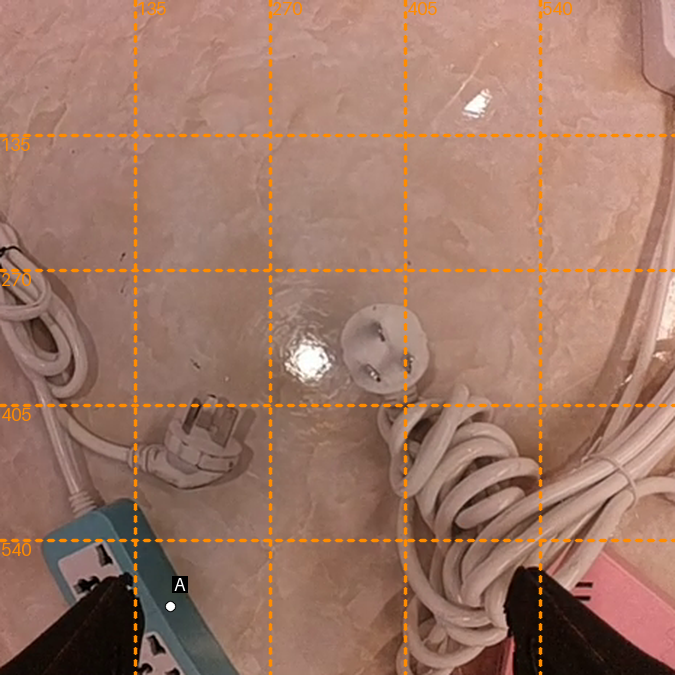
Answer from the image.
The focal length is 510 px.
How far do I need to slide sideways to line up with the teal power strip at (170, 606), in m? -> 0.070 m to the left
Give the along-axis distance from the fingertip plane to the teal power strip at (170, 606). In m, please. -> 0.080 m
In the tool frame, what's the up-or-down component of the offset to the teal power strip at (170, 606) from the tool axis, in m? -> 0.119 m down
